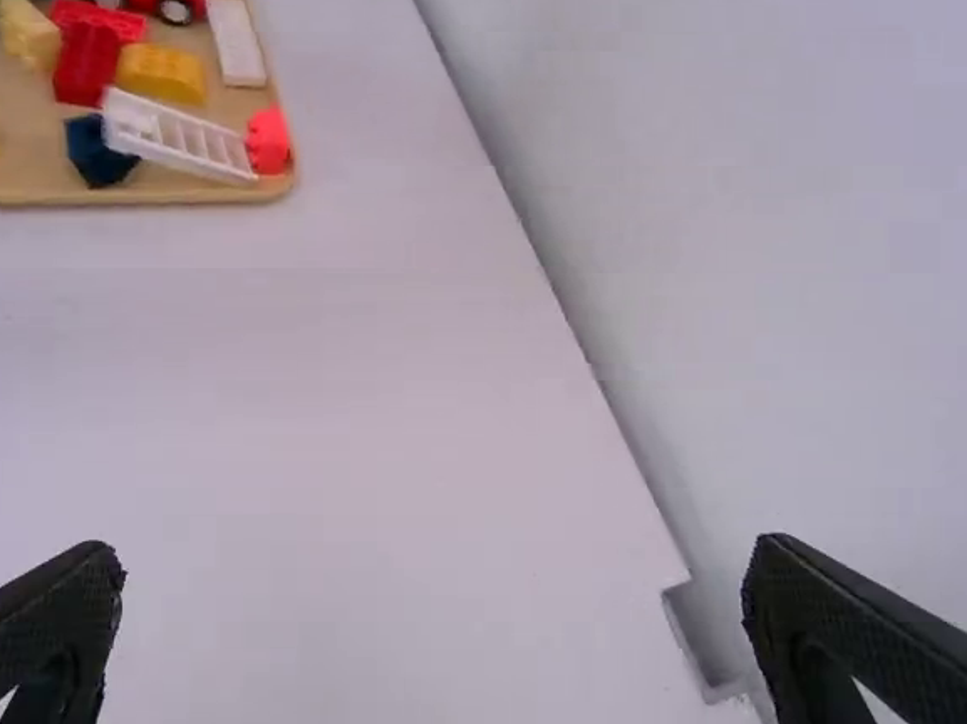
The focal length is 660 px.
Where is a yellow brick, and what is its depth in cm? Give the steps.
Pixel: (31, 34)
Opposite edges: (7, 50), (41, 13)
Apparent span = √((41 - 7)² + (50 - 13)²) = 50 px
True span ≈ 3.4 cm
Depth = focal length · true span / apparent span = 660 · 3.4 / 50 = 44.9 cm
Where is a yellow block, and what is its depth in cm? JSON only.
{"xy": [153, 71], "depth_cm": 46.4}
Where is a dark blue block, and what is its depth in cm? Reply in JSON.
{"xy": [101, 166], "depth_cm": 40.4}
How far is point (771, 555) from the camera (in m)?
0.088
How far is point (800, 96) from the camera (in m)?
0.349
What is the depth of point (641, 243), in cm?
46.0
